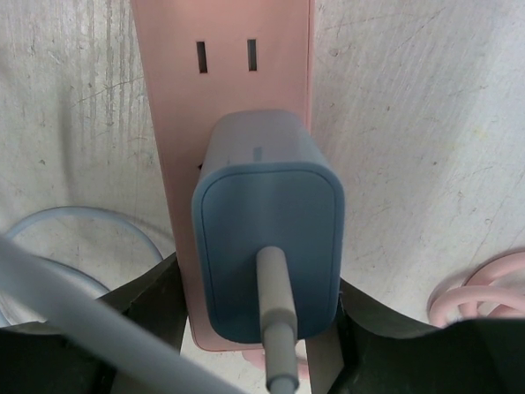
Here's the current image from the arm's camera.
right of the claw: the pink socket strip at (518, 305)? Reply YES or NO.
YES

Range to the pink socket strip at (518, 305)? Give it in centimetres.
15.5

